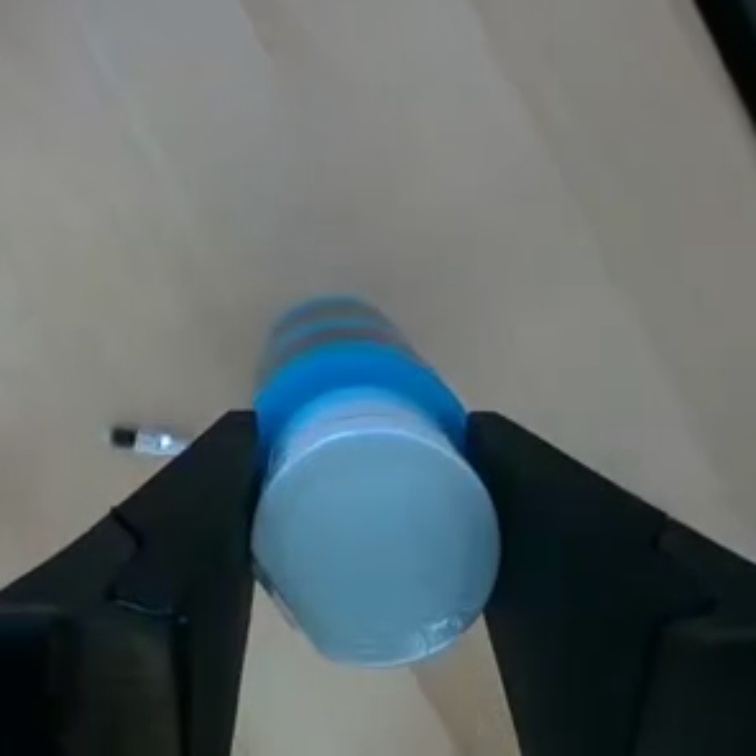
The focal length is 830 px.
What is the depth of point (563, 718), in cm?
7.4
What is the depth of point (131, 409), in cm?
20.2
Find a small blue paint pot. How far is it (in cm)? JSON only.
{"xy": [371, 529], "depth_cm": 8.8}
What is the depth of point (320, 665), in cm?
21.2
